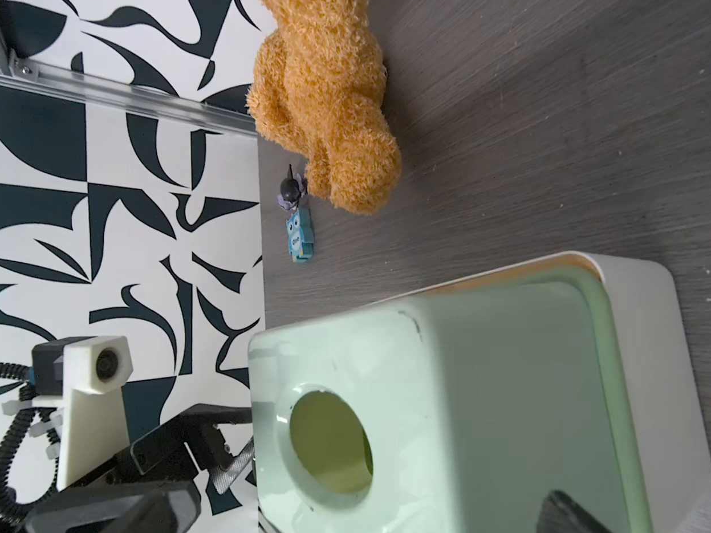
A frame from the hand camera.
nearest pick (the surface at (129, 39), the surface at (296, 519)):
the surface at (296, 519)
nearest pick (the surface at (112, 342), the surface at (494, 5)):
the surface at (112, 342)
nearest pick (the surface at (397, 414), the surface at (683, 69)):
the surface at (397, 414)
distance the surface at (112, 342) to the surface at (397, 414):
0.209 m
d(the surface at (129, 39), the surface at (296, 519)):
0.664 m
the surface at (494, 5) ↔ the surface at (683, 69) distance:
0.166 m
the surface at (351, 343) depth from viewpoint:
0.148 m
